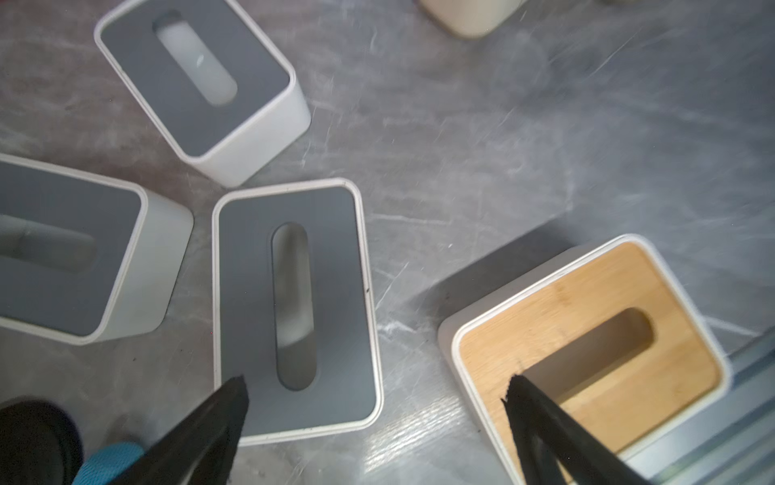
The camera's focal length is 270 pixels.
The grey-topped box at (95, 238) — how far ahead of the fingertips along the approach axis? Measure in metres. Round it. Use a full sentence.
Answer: Counting only the direction the gripper points, the grey-topped box at (95, 238) is ahead of the jaw tips by 0.13 m.
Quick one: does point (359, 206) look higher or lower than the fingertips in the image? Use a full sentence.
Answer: In the image, point (359, 206) appears higher than the fingertips.
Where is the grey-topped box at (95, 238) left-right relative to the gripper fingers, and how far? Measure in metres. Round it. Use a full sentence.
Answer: The lateral offset of the grey-topped box at (95, 238) from the gripper fingertips is 0.23 m to the left.
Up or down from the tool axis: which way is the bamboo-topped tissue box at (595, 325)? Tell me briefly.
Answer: The gripper should go down.
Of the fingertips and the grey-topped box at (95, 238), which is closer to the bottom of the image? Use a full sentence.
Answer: The fingertips are closer to the bottom edge than the grey-topped box at (95, 238).
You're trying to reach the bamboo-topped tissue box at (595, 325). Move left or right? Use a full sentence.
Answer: Measured against the claw, the bamboo-topped tissue box at (595, 325) lies right.
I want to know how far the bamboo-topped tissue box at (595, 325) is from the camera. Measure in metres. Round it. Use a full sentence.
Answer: The bamboo-topped tissue box at (595, 325) lies at roughly 0.20 m from the camera.
